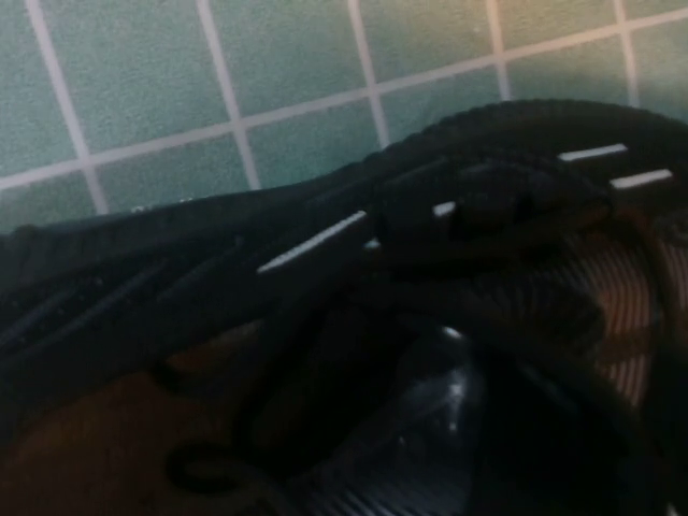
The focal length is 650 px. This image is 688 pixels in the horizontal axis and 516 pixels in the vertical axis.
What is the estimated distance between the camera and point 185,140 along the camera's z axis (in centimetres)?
20.3

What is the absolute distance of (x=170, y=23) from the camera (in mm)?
199

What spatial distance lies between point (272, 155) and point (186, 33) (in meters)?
0.044

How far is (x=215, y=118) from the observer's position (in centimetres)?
20.6

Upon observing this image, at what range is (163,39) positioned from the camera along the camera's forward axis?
19.9 cm

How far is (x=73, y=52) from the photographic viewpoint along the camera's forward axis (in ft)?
0.626

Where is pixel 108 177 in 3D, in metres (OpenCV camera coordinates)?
(-0.070, -0.028, 0.196)

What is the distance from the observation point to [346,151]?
22.0cm

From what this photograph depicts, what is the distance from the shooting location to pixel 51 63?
18.9 centimetres

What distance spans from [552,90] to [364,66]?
71 mm

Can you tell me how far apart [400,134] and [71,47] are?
106 millimetres

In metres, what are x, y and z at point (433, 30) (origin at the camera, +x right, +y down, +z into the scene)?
(0.032, -0.084, 0.228)

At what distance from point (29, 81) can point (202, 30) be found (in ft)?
0.172

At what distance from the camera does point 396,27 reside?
8.83 inches

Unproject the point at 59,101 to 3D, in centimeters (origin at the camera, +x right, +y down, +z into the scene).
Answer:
(-8.2, -4.9, 19.0)

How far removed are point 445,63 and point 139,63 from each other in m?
0.103

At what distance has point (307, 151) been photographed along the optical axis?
0.710 feet

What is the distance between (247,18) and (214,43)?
0.014 meters
